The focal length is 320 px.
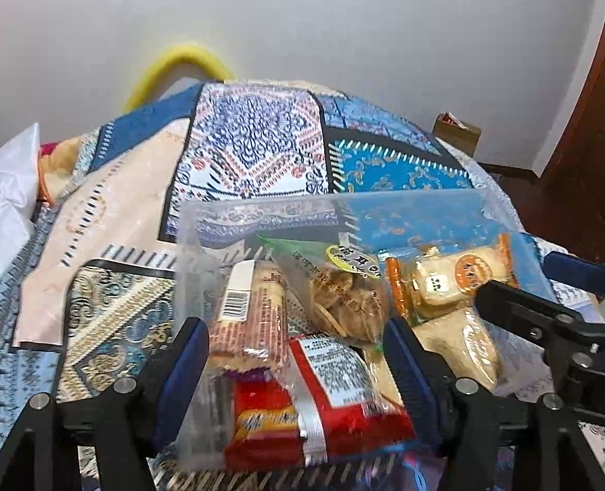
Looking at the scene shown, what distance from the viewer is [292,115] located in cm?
38.1

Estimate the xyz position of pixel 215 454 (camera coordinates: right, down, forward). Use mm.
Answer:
(-37, 91, 112)

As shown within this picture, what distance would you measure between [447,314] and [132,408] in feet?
0.58

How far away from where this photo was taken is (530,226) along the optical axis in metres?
1.49

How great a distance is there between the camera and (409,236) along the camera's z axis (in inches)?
11.55

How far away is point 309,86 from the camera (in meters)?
0.51

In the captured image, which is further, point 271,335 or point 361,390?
point 271,335

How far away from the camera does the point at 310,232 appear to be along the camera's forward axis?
286 millimetres

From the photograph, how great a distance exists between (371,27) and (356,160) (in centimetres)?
100.0

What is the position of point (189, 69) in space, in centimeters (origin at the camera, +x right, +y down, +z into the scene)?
(-41.3, -64.5, 98.8)

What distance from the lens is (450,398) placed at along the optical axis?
0.233 feet

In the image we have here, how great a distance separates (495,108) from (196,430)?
6.019 ft

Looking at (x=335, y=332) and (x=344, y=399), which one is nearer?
(x=344, y=399)

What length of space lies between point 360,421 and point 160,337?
172mm

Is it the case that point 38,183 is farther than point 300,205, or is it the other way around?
point 38,183

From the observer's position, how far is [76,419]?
0.06 m

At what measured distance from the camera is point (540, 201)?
164.3cm

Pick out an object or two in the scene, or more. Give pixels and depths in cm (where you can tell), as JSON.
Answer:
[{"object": "yellow label", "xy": [354, 260], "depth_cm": 20.8}, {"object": "clear plastic bin", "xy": [425, 208]}, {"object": "red packet", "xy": [322, 404], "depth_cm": 12.9}, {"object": "orange rice-cracker pack", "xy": [450, 276], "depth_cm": 20.0}, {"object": "striped wrapped bar", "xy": [249, 315], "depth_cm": 17.6}]
